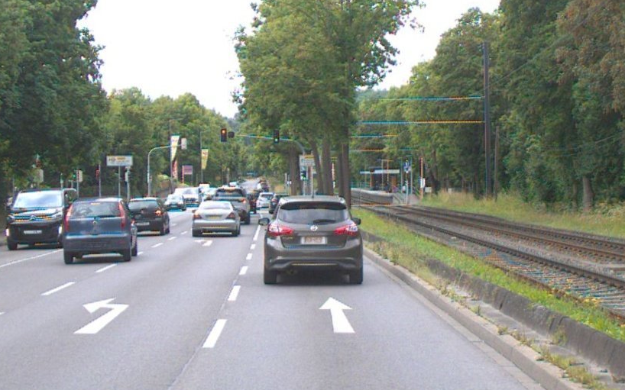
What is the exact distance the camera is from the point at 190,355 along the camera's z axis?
12067mm

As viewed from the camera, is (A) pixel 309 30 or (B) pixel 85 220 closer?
(B) pixel 85 220

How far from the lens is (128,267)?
27.2 meters

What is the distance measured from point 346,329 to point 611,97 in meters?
40.2

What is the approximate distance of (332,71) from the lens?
63.9 meters

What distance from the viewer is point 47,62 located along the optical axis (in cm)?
5706

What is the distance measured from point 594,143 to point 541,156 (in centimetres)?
1773

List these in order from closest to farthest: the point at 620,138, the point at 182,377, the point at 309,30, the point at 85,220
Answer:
the point at 182,377, the point at 85,220, the point at 620,138, the point at 309,30

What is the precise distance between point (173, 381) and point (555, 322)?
4.07 m

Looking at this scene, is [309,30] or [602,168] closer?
[602,168]

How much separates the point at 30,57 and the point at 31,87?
2.36m

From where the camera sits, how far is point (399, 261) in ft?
83.2

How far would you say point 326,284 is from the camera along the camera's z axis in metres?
21.8

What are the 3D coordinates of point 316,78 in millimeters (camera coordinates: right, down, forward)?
(223, -5882, 65637)

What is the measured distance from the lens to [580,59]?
5011 centimetres

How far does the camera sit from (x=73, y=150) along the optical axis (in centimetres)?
6477

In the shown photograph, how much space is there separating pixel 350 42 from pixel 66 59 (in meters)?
14.6

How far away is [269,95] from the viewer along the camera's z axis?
66.0 meters

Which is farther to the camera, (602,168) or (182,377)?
(602,168)

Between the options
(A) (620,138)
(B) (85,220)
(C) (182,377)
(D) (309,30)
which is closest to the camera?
(C) (182,377)

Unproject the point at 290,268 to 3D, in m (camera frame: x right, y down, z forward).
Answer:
(-0.36, 1.18, 20.74)

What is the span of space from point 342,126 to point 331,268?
44272mm

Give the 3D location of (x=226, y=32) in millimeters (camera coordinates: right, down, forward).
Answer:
(-4479, -8127, 64645)
